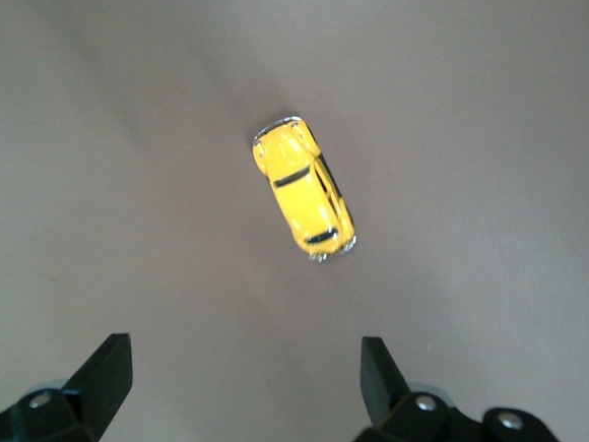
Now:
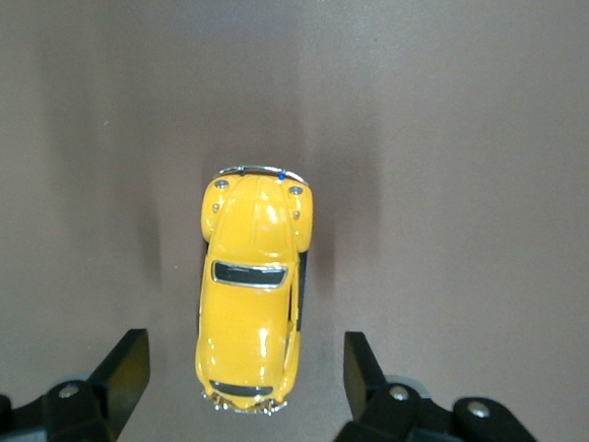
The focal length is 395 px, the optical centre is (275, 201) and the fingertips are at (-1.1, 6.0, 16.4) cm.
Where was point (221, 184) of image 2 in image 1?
[258, 143]
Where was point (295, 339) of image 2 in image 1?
[337, 200]
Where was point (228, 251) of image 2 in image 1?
[277, 173]
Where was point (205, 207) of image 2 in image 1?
[256, 159]
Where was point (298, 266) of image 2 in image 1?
[317, 162]
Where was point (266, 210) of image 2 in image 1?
[285, 143]
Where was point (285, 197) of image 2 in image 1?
[291, 131]
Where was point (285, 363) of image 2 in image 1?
[338, 213]
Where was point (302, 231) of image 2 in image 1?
[308, 143]
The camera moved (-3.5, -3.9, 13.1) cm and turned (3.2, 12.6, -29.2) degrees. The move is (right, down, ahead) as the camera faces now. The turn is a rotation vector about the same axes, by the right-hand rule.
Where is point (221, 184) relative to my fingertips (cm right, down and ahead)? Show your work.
Same point in image 1: (258, 143)
Lens distortion: small
With the camera's turn undone = (258, 143) rotated by (-3.2, -12.6, 29.2) degrees = (199, 140)
Disparity in y = 140 - 184 = -44 px
Pixels from centre = 140 - 201 = -61 px
Depth = (focal length · move down - pixels from centre · move ahead) / disparity = (395 · (-3.9) - (-61) · 13.1) / (-44) = (-1540.5 - (-799.1)) / (-44) = -741.4 / (-44) = 16.8 cm
Right of the camera = (x - centre x) · depth / focal length = (221 - 275) · 16.8 / 395 = -2.3 cm
Down from the camera = (y - centre y) · depth / focal length = (184 - 201) · 16.8 / 395 = -0.7 cm
Offset = (right, down, depth) - fingertips = (-2.3, -0.7, 16.8) - (-1.1, 6.0, 16.4) = (-1.2, -6.7, 0.4) cm
Is that point where the fingertips would close? no
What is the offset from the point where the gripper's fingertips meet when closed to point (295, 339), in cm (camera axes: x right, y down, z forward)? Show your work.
Same point in image 1: (337, 200)
Lens distortion: small
With the camera's turn undone = (337, 200) rotated by (-3.2, -12.6, 29.2) degrees = (240, 230)
Disparity in y = 230 - 339 = -109 px
Pixels from centre = 230 - 201 = 29 px
Depth = (focal length · move down - pixels from centre · move ahead) / disparity = (395 · (-3.9) - 29 · 13.1) / (-109) = (-1540.5 - 379.9) / (-109) = -1920.4 / (-109) = 17.6 cm
Right of the camera = (x - centre x) · depth / focal length = (295 - 275) · 17.6 / 395 = 0.9 cm
Down from the camera = (y - centre y) · depth / focal length = (339 - 201) · 17.6 / 395 = 6.1 cm
Offset = (right, down, depth) - fingertips = (0.9, 6.1, 17.6) - (-1.1, 6.0, 16.4) = (2.0, 0.1, 1.2) cm
Is that point where the fingertips would close? maybe
